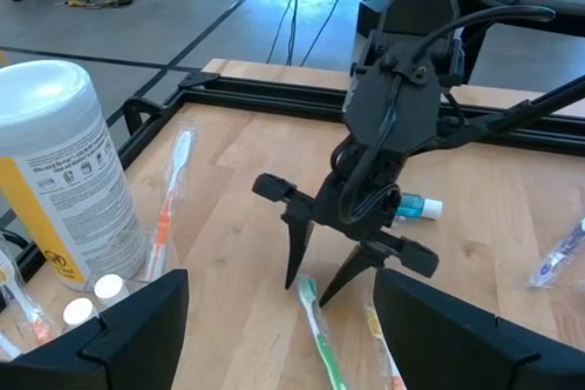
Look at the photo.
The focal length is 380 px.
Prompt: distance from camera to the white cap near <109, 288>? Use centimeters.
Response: About 30.0 centimeters

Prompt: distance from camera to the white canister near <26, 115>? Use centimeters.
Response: About 27.0 centimeters

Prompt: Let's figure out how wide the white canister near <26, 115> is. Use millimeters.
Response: About 97 millimeters

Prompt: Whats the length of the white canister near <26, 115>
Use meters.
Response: About 0.198 meters

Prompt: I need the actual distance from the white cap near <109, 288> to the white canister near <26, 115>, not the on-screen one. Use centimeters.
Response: About 14.1 centimeters

